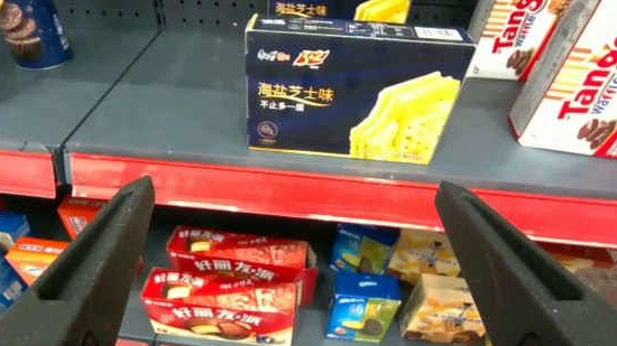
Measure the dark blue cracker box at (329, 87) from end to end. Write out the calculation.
Actual size: about 13.9 cm
Edges: (247, 82), (456, 97)
Size in pixels = sqrt((456 - 247)^2 + (97 - 82)^2) = 210 px
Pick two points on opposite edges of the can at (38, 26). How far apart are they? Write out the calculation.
Actual size: about 5.4 cm
Edges: (6, 39), (59, 18)
Size in pixels = sqrt((59 - 6)^2 + (39 - 18)^2) = 57 px
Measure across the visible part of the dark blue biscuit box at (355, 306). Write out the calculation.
Actual size: about 8.2 cm
Edges: (333, 304), (396, 310)
Size in pixels = sqrt((396 - 333)^2 + (310 - 304)^2) = 63 px
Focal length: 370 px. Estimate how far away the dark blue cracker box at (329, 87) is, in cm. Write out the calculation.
Depth = focal length * actual size / size in pixels = 370 * 13.9 / 210 = 24.5 cm
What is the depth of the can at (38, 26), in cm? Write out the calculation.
Depth = focal length * actual size / size in pixels = 370 * 5.4 / 57 = 35.1 cm
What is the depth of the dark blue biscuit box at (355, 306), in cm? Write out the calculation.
Depth = focal length * actual size / size in pixels = 370 * 8.2 / 63 = 48.2 cm
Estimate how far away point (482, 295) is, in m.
0.097
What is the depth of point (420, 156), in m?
0.275
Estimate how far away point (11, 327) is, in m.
0.067
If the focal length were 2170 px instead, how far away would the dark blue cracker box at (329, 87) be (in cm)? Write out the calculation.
Depth = focal length * actual size / size in pixels = 2170 * 13.9 / 210 = 143.6 cm
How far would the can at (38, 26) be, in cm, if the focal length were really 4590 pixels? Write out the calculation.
Depth = focal length * actual size / size in pixels = 4590 * 5.4 / 57 = 434.8 cm
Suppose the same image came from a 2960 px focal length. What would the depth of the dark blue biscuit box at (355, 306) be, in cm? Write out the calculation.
Depth = focal length * actual size / size in pixels = 2960 * 8.2 / 63 = 385.3 cm
